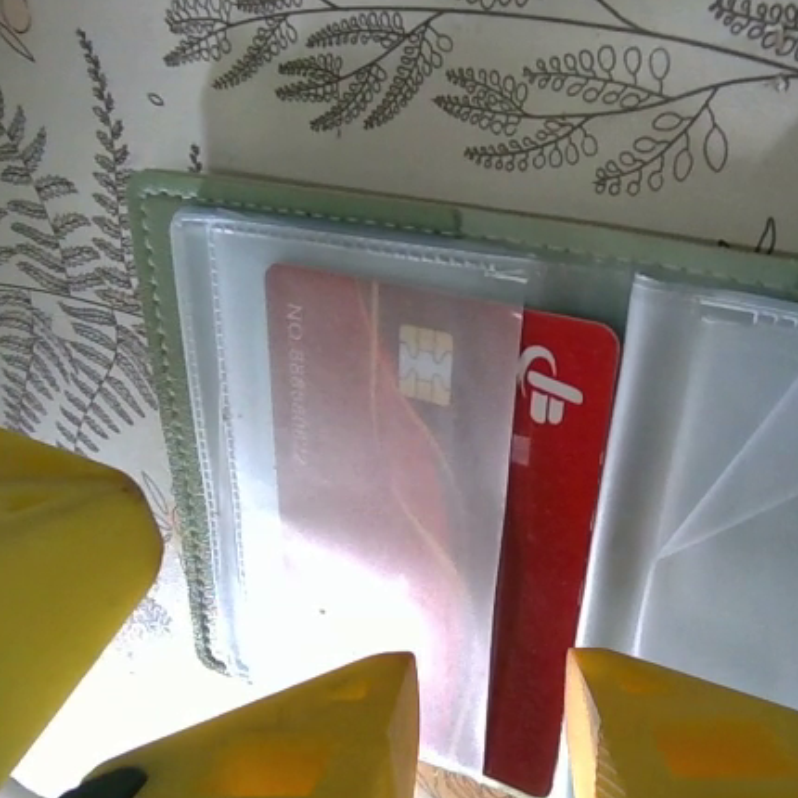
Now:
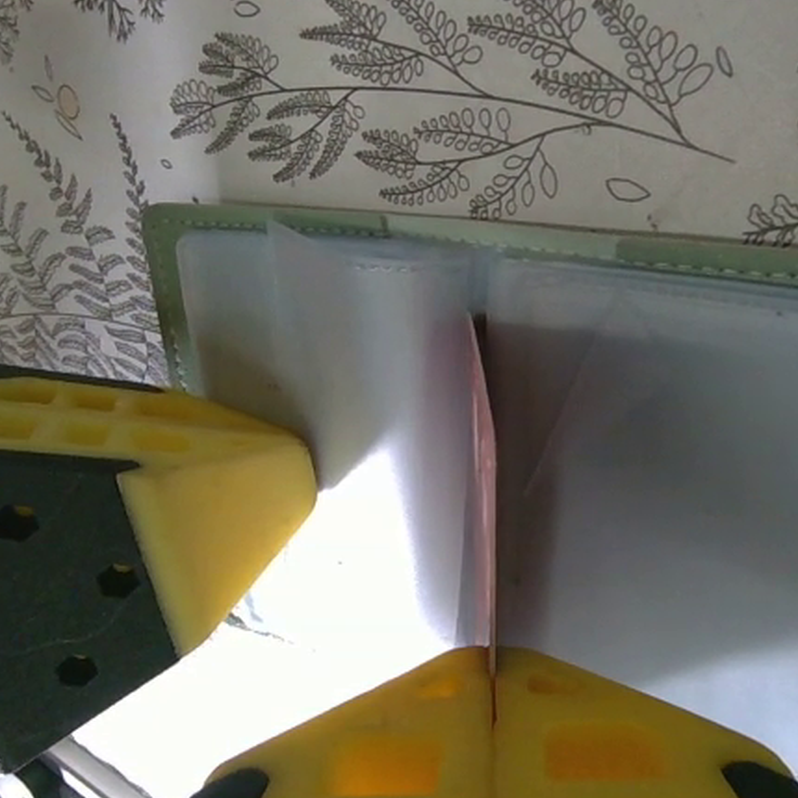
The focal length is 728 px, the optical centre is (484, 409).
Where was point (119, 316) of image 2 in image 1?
[79, 291]
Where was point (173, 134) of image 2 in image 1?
[168, 60]
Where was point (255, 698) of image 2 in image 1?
hidden
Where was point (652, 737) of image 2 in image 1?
on the gripper
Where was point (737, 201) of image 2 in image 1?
out of view
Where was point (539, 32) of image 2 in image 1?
out of view
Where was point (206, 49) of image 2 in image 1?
out of view
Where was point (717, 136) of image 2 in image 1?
out of view
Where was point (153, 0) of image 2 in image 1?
out of view
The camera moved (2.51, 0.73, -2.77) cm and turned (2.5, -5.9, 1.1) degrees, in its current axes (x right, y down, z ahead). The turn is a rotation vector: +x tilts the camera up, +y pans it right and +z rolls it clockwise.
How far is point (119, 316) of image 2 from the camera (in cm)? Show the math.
Match in image 1: (79, 291)
Lens distortion: small
Without the rotation = (79, 291) rotated by (-2.5, 5.9, -1.1) degrees = (172, 335)
Shift in x = 172 - 119 = 53 px
Pixels from centre = 172 - 484 = -312 px
Depth = (focal length × move right - pixels from centre × move ahead) / shift = (728 × 2.51 - (-312) × (-2.77)) / 53 = (1827.28 - 864.24) / 53 = 963.04 / 53 = 18.2 cm
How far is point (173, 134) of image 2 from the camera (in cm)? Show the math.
Match in image 1: (168, 60)
Lens distortion: small
Without the rotation = (168, 60) rotated by (-2.5, 5.9, -1.1) degrees = (253, 116)
Shift in x = 253 - 173 = 80 px
Pixels from centre = 253 - 484 = -231 px
Depth = (focal length × move right - pixels from centre × move ahead) / shift = (728 × 2.51 - (-231) × (-2.77)) / 80 = (1827.28 - 639.87) / 80 = 1187.41 / 80 = 14.8 cm
